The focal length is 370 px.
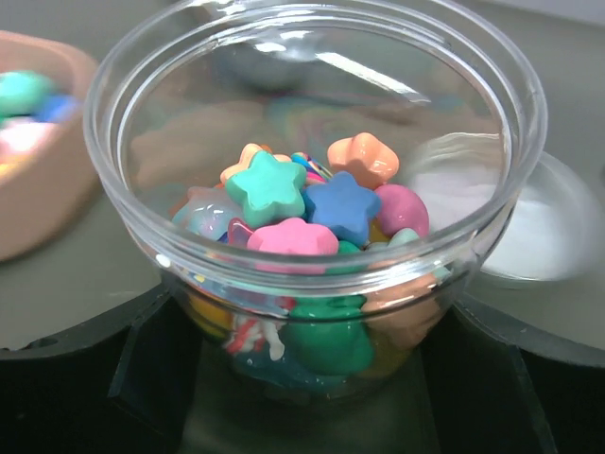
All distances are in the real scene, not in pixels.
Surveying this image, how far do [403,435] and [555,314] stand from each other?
6.8 centimetres

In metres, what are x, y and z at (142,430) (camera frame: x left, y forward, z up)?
(0.040, 0.088, -0.049)

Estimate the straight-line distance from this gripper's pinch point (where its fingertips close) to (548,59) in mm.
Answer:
180

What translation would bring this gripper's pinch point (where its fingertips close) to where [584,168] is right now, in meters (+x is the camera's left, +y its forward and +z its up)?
(-0.122, 0.012, 0.045)

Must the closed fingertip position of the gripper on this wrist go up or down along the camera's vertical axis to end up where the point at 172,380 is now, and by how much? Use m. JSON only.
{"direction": "down", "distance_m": 0.025}

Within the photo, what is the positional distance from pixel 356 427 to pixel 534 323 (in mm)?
70

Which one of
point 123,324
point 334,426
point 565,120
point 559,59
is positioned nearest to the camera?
point 123,324

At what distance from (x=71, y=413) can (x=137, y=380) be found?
2.2cm

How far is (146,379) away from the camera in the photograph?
91 millimetres

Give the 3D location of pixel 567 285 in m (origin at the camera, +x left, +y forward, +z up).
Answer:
(-0.094, 0.132, -0.021)

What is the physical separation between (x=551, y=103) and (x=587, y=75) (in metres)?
0.037

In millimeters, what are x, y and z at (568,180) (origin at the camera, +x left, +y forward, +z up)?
(-112, 157, 20)

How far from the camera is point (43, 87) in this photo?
0.485ft

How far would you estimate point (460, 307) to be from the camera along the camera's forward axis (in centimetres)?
9.9

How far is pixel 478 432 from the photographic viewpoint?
8.6 cm

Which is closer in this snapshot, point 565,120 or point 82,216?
point 82,216

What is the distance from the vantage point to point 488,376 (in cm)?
8.1

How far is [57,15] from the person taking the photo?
0.194 meters

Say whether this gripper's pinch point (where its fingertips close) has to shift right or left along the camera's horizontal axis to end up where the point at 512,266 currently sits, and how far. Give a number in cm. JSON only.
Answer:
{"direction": "right", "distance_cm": 7.4}

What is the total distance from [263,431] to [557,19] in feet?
0.896

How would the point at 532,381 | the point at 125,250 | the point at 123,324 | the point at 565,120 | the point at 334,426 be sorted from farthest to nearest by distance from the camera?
the point at 565,120, the point at 125,250, the point at 334,426, the point at 123,324, the point at 532,381

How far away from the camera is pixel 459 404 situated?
0.097 metres

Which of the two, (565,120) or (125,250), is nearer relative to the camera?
(125,250)

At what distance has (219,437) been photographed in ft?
0.343

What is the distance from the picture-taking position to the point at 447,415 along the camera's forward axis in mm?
106

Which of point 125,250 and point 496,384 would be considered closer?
point 496,384

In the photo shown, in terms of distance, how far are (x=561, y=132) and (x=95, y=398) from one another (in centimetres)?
20.5
